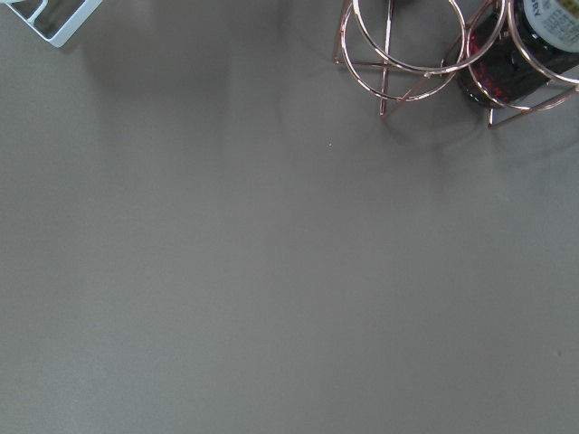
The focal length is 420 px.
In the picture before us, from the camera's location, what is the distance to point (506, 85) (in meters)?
0.294

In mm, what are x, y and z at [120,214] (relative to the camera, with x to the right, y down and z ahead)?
(-142, -4, 353)

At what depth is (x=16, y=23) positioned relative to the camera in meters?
0.354

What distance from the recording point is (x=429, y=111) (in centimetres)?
35.3

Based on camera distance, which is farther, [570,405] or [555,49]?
[570,405]

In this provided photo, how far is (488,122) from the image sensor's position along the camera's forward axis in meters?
0.352

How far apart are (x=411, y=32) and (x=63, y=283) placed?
0.361 metres

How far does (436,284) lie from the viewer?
0.352 meters

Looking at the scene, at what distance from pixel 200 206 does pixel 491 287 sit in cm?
25.3

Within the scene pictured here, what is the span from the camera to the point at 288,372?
35.3 cm

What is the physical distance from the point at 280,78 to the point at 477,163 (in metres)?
0.179

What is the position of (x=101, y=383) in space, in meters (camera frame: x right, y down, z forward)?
(-0.159, 0.139, 0.354)

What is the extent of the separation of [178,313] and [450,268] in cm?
23.1

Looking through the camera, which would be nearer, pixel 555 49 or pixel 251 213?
pixel 555 49

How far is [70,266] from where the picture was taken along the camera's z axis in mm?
354

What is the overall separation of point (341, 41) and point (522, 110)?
0.513ft

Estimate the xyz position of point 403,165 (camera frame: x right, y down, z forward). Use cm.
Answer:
(9.5, -4.6, 35.2)

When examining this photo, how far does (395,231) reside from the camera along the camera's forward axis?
35.2cm

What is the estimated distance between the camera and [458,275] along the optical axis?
1.154ft

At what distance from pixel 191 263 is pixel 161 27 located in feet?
0.657

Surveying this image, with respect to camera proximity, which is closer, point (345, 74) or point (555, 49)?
point (555, 49)
